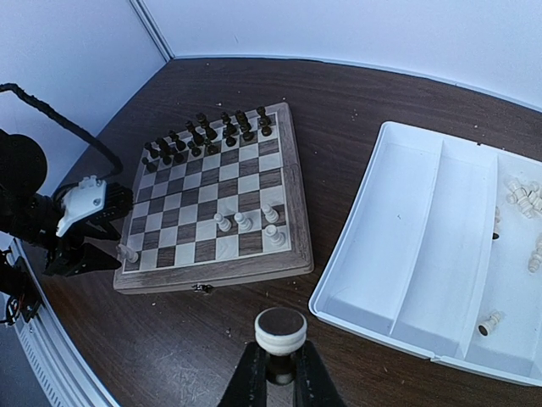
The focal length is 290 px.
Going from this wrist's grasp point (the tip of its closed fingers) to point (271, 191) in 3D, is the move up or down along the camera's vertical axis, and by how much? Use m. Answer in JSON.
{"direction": "up", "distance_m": 0.067}

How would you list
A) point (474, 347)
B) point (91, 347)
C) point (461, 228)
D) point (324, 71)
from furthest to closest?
point (324, 71), point (91, 347), point (461, 228), point (474, 347)

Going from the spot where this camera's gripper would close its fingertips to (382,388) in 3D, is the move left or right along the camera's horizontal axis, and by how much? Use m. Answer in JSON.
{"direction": "right", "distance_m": 0.107}

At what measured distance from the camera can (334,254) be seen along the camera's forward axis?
0.953 ft

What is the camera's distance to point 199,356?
0.304 metres

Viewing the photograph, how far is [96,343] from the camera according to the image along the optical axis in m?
0.344

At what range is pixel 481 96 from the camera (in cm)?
39.3

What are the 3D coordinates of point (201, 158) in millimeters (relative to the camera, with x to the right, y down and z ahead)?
(-118, -67, 446)

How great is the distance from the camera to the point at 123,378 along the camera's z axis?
30.6cm

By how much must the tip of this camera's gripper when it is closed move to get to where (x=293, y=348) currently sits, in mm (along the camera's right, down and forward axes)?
(4, -10, -14)

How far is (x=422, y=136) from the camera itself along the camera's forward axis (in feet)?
1.137

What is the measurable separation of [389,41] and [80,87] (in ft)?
2.534

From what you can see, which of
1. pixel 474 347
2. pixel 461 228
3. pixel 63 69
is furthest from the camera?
pixel 63 69

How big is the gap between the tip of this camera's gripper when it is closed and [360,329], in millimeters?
179

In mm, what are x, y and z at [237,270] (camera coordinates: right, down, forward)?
(-44, 81, 327)

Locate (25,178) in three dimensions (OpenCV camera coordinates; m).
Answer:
(-0.210, -0.019, 0.178)

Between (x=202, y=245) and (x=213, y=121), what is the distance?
27.4 cm

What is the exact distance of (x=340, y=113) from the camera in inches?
17.83

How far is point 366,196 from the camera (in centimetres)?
33.4

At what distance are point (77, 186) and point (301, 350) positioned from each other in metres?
0.297

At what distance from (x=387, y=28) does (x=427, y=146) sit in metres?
0.252

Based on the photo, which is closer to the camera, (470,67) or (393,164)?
(393,164)

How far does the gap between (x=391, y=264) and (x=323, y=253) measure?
0.271ft

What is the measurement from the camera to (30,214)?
0.739ft

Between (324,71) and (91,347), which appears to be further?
(324,71)

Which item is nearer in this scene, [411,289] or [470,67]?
[411,289]

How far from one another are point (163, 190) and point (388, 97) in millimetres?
405
